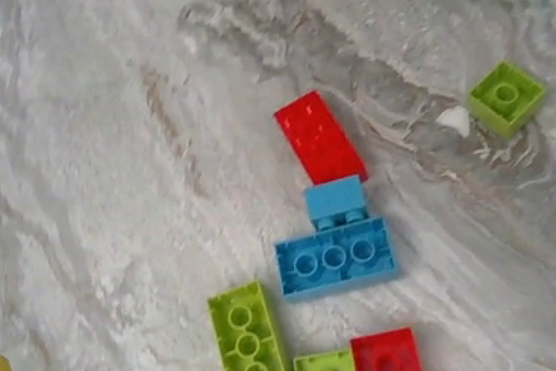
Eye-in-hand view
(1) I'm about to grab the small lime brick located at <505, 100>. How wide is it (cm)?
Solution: 3.5cm
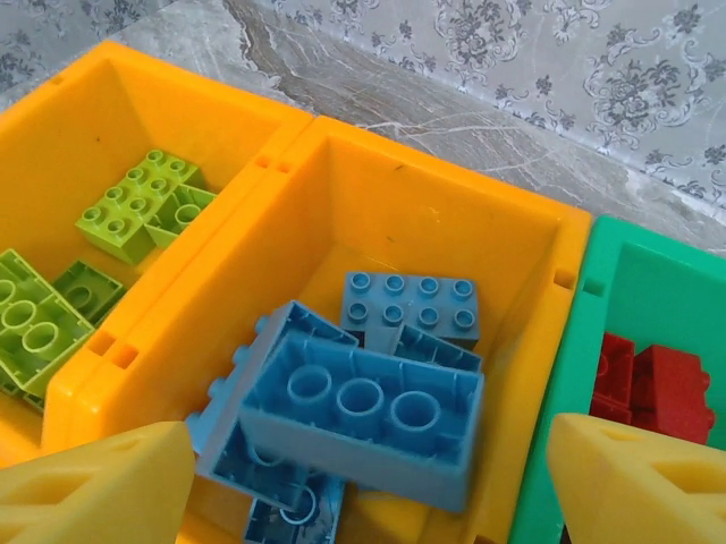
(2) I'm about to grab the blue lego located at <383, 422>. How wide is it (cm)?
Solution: 3.9cm
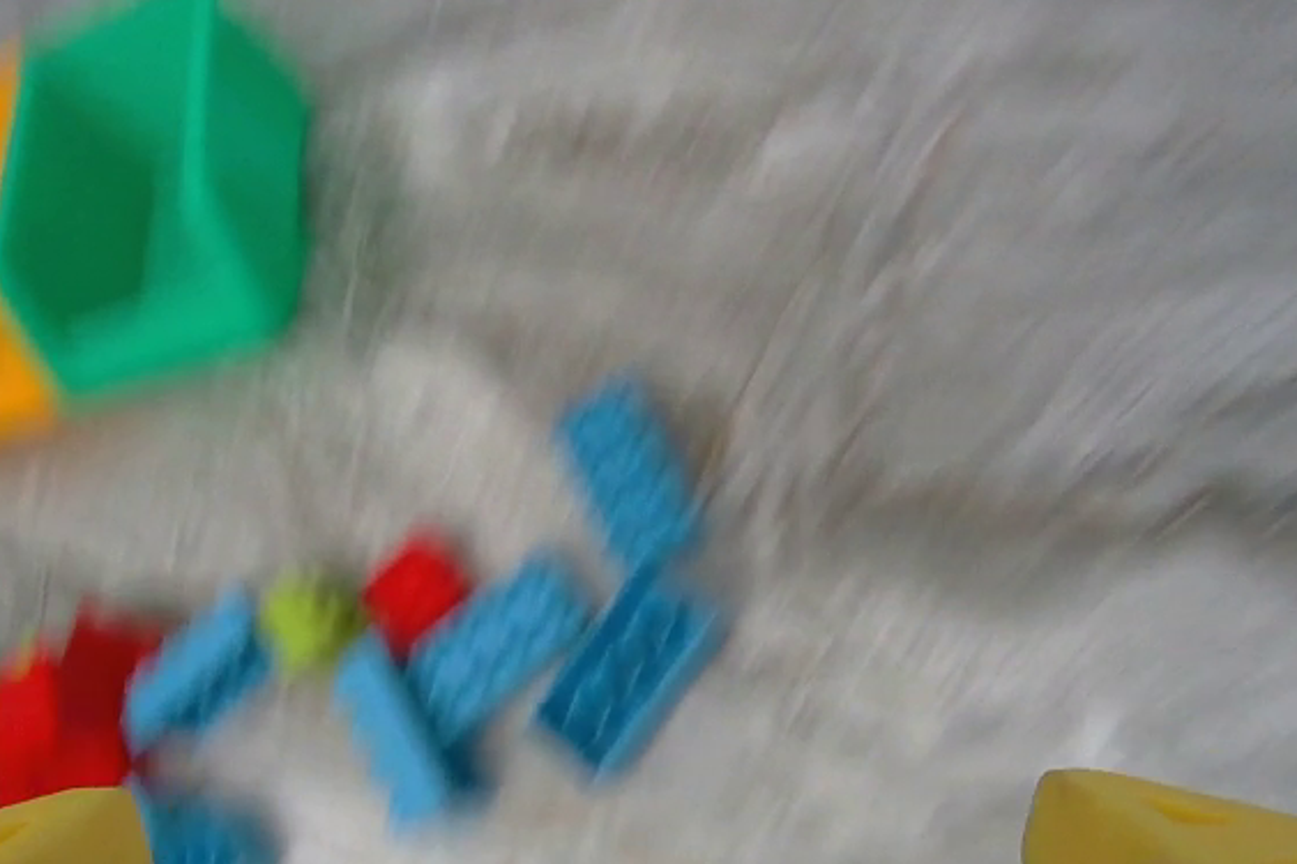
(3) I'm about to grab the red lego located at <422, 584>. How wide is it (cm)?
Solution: 3.8cm
